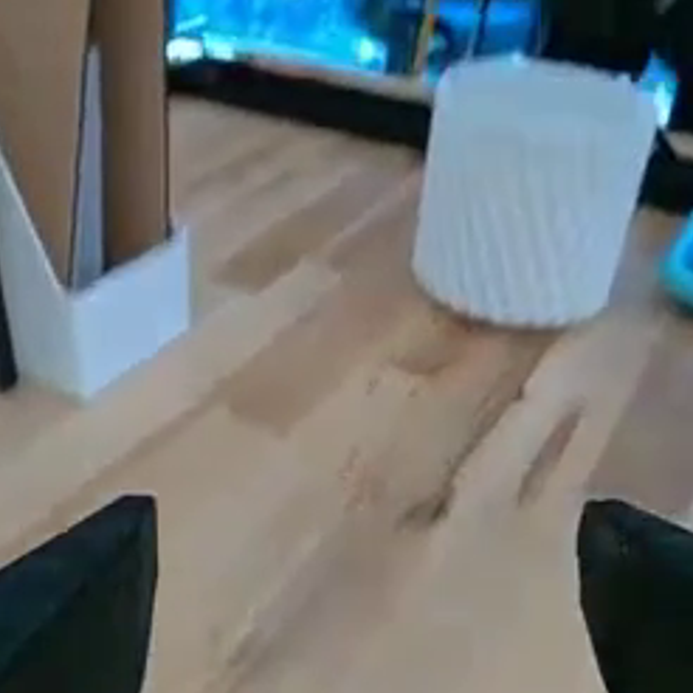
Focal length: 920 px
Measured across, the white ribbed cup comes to 116 millimeters.
